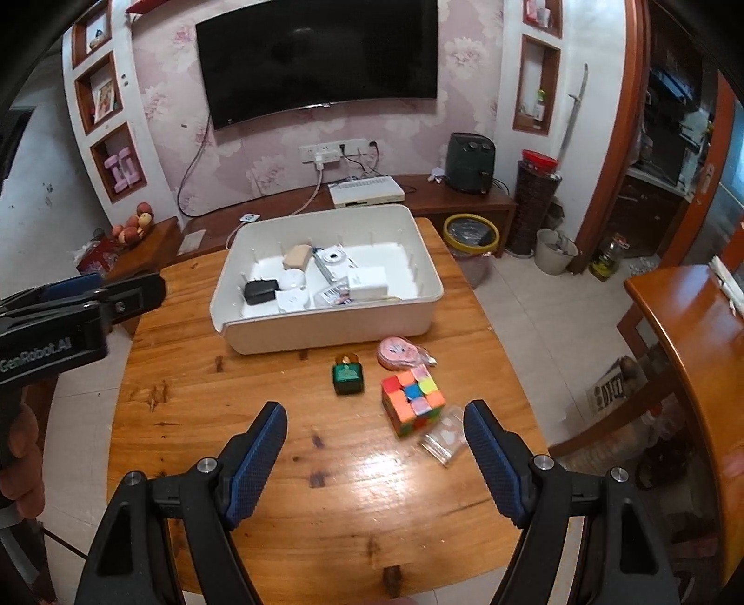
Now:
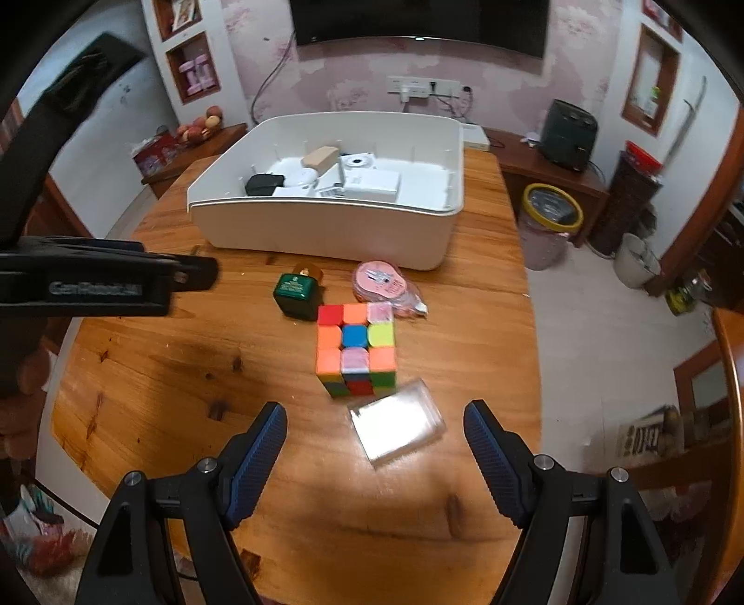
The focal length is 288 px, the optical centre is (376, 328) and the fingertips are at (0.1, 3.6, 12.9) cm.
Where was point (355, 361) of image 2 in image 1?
[421, 406]
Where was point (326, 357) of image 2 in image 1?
[402, 410]
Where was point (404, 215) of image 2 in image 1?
[408, 306]
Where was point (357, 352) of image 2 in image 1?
[419, 400]
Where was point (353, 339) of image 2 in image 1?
[413, 394]
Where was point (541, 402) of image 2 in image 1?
[525, 392]
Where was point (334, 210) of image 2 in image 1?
[356, 312]
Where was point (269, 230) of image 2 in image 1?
[302, 334]
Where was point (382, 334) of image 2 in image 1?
[428, 385]
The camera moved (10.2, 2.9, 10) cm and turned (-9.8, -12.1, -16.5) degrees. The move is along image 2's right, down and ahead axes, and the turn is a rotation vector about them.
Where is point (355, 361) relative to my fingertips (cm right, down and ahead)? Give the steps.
Same point in image 1: (421, 406)
Lens distortion: small
Without the rotation = (421, 406) rotated by (9.8, 12.1, 16.5) degrees = (465, 376)
Disparity in x = 465 − 355 = 110 px
Pixels from centre = 465 − 376 = 89 px
Depth = (focal length × move right − pixels from centre × move ahead) ÷ disparity = (288 × 10.2 − 89 × 10) ÷ 110 = (2937.6 − 890) ÷ 110 = 2047.6 ÷ 110 = 18.6 cm
Right of the camera = (x − centre x) × depth ÷ focal length = (355 − 376) × 18.6 ÷ 288 = -1.4 cm
Down from the camera = (y − centre y) × depth ÷ focal length = (361 − 328) × 18.6 ÷ 288 = 2.1 cm
Offset = (right, down, depth) − fingertips = (-1.4, 2.1, 18.6) − (0.1, 3.6, 12.9) = (-1.5, -1.5, 5.7) cm
Between the fingers? no
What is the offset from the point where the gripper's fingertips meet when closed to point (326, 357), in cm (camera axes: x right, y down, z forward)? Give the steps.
Same point in image 1: (402, 410)
Lens distortion: small
Without the rotation = (402, 410) rotated by (9.8, 12.1, 16.5) degrees = (445, 374)
Disparity in x = 445 − 326 = 119 px
Pixels from centre = 445 − 376 = 69 px
Depth = (focal length × move right − pixels from centre × move ahead) ÷ disparity = (288 × 10.2 − 69 × 10) ÷ 119 = (2937.6 − 690) ÷ 119 = 2247.6 ÷ 119 = 18.9 cm
Right of the camera = (x − centre x) × depth ÷ focal length = (326 − 376) × 18.9 ÷ 288 = -3.3 cm
Down from the camera = (y − centre y) × depth ÷ focal length = (357 − 328) × 18.9 ÷ 288 = 1.9 cm
Offset = (right, down, depth) − fingertips = (-3.3, 1.9, 18.9) − (0.1, 3.6, 12.9) = (-3.4, -1.7, 6.0) cm
Between the fingers? no
